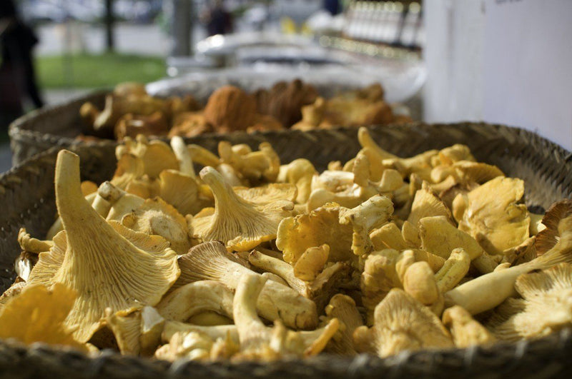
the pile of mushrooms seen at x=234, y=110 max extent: 28.5 cm
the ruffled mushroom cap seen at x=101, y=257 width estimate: 6.3 cm
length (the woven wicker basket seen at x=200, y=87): 40.1 cm
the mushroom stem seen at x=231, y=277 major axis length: 7.8 cm
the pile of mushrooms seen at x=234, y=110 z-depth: 73.2 cm
